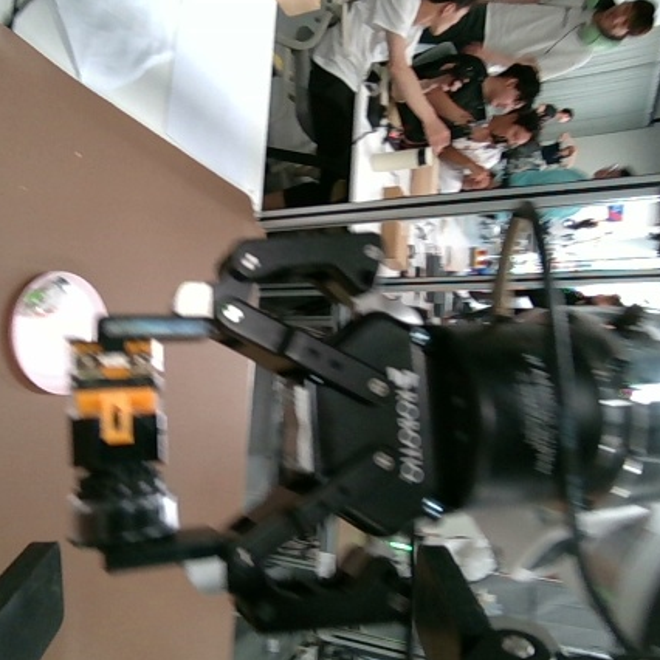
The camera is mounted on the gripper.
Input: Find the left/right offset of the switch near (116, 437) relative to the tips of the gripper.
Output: Probably 0.04 m to the left.
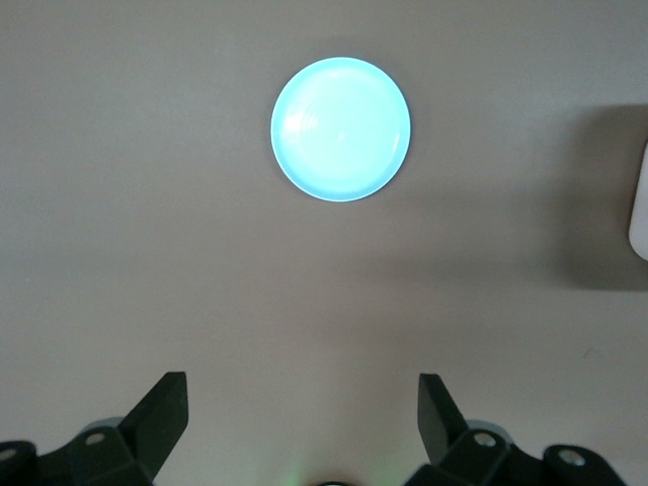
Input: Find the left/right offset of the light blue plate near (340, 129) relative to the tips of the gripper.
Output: Probably 0.03 m to the right.
